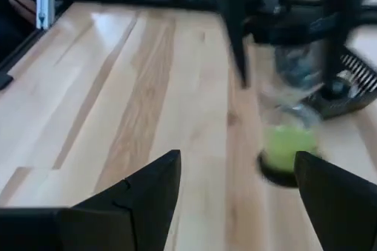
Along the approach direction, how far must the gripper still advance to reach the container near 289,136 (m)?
0.024 meters.
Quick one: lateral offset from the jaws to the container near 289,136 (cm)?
3.0 centimeters to the right.
